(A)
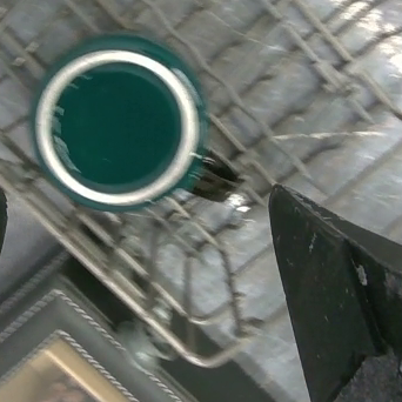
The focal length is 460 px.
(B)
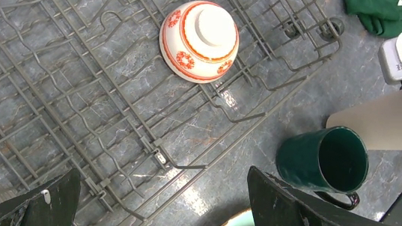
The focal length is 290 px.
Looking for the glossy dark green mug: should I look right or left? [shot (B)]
right
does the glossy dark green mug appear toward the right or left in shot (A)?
left
